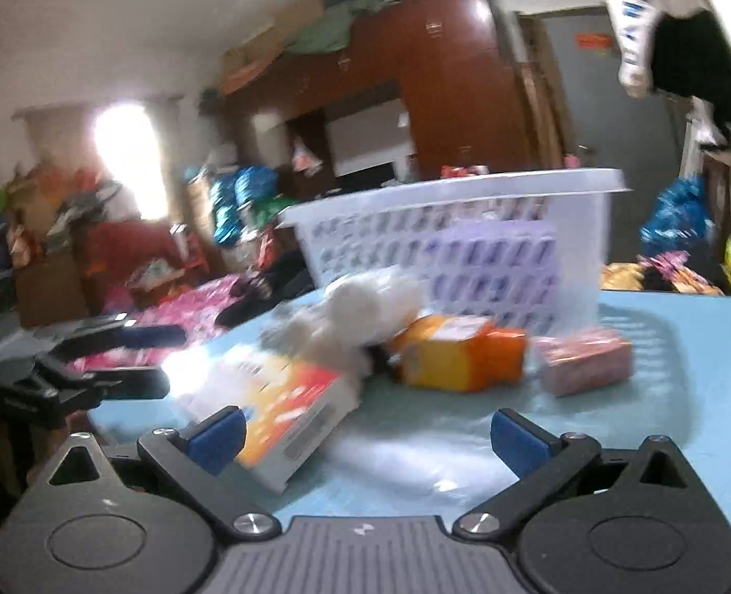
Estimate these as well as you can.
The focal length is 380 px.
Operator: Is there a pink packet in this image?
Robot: yep
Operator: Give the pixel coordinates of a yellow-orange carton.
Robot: (457, 352)
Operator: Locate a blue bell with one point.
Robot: not visible
